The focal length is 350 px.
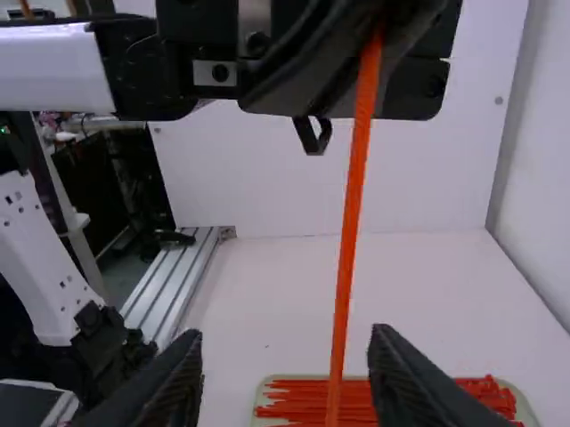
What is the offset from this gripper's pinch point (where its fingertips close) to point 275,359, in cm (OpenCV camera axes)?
(-1.8, 20.1, 48.2)

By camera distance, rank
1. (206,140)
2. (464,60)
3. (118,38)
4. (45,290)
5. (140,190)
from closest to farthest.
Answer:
(118,38) < (45,290) < (464,60) < (206,140) < (140,190)

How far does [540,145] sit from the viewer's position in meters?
0.662

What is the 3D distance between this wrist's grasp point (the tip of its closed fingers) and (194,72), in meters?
0.102

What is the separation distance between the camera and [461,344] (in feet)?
1.864

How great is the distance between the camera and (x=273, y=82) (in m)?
0.093

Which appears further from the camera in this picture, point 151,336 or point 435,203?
point 435,203

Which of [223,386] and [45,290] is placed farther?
[223,386]

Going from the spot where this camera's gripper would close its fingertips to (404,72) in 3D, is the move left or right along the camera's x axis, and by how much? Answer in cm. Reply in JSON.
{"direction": "right", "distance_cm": 4.1}

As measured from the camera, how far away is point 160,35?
12.5 centimetres

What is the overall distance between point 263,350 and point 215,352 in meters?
0.082

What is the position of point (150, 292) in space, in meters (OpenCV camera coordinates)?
(-0.275, 0.151, 0.703)

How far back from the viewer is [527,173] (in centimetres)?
70.5

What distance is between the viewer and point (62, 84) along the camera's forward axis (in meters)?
0.222

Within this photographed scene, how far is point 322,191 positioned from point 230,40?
0.717m

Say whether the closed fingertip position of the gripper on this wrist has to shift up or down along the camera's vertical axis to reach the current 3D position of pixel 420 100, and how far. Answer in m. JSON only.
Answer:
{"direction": "up", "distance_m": 0.077}

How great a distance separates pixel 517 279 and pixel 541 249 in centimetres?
7.4

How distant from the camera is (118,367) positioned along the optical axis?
471mm

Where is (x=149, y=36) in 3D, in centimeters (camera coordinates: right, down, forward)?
(-7.6, -10.0, 19.2)

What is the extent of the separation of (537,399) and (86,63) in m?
0.643

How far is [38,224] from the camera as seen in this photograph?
360 millimetres

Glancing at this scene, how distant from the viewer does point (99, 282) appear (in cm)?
120.4

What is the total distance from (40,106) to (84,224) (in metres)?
0.909

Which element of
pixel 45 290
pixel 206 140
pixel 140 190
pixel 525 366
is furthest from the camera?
pixel 140 190

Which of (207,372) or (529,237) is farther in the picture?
(529,237)

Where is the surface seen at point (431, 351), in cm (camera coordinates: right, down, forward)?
(23.5, 21.7, 56.1)

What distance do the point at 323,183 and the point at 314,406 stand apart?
1.585ft
